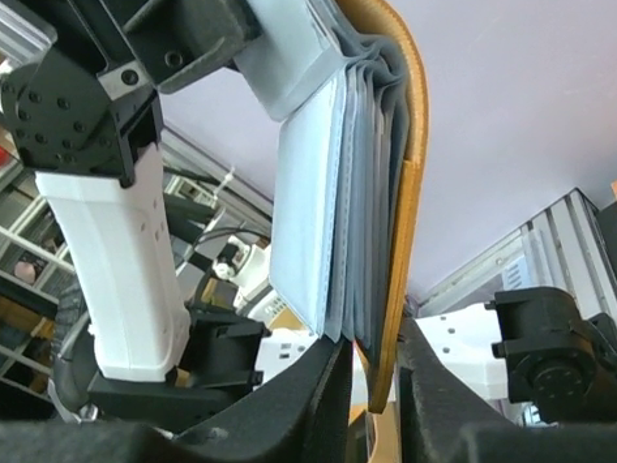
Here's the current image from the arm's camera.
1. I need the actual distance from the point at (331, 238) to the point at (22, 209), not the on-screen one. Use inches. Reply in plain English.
The point at (22, 209) lies at a distance from the point at (331, 238) of about 182.2 in.
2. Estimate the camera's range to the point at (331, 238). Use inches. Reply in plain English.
The depth at the point at (331, 238) is 5.2 in.
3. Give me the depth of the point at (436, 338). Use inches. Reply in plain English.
The camera's distance to the point at (436, 338) comes out to 16.5 in.
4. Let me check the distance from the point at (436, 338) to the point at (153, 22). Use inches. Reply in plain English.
The 3D distance between the point at (436, 338) and the point at (153, 22) comes to 12.1 in.
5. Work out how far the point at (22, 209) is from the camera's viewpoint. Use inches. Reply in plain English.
From the viewpoint of this photo, the point at (22, 209) is 169.7 in away.
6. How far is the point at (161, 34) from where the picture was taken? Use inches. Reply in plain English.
Relative to the camera, the point at (161, 34) sits at a depth of 7.9 in.
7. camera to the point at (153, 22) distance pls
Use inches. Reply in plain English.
The point at (153, 22) lies at roughly 7.8 in from the camera.
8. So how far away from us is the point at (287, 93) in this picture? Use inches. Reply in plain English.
From the viewpoint of this photo, the point at (287, 93) is 5.8 in away.
